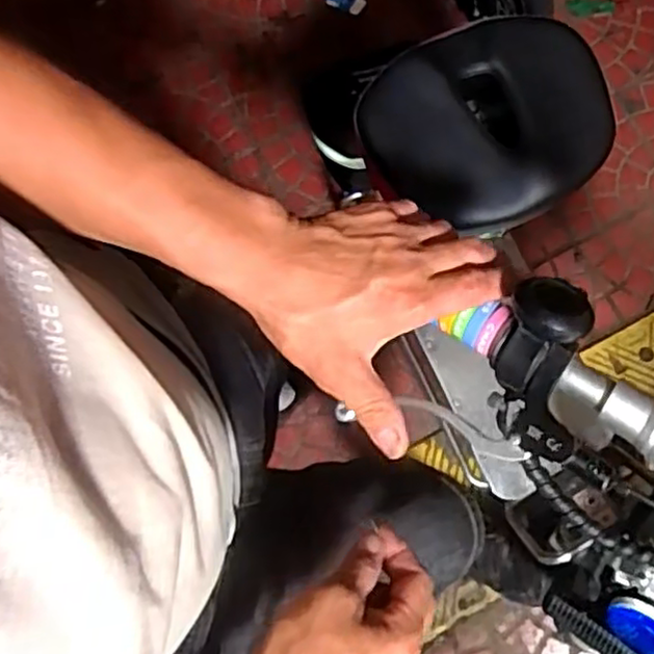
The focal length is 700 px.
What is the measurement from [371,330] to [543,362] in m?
0.108

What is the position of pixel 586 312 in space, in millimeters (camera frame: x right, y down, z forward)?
(158, -8, 402)

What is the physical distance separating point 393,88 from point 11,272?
423 millimetres

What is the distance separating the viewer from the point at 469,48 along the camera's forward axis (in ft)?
2.253

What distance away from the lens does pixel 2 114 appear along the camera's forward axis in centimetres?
38.0

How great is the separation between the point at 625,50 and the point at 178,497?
1.412 meters

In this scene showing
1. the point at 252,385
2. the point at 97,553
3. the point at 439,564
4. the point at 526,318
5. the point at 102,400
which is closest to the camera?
the point at 97,553

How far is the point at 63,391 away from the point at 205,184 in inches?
5.22

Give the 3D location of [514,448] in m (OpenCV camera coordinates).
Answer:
(0.116, 0.073, 0.425)

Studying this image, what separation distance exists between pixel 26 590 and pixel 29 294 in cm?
12.5

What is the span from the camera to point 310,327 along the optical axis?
1.385ft

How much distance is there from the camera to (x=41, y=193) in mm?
398

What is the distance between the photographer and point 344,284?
1.378ft

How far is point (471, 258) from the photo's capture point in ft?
1.463

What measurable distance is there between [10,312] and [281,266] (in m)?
0.135

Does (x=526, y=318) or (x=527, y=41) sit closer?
(x=526, y=318)

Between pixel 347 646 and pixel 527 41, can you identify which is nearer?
pixel 347 646

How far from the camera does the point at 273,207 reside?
428 mm

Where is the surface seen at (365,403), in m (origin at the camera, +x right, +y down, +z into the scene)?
(0.027, 0.044, 0.437)

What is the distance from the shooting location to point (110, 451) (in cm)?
36.2

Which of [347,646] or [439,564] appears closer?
[347,646]

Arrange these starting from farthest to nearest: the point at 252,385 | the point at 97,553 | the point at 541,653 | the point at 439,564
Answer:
the point at 541,653
the point at 439,564
the point at 252,385
the point at 97,553

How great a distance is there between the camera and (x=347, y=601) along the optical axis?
0.459 m
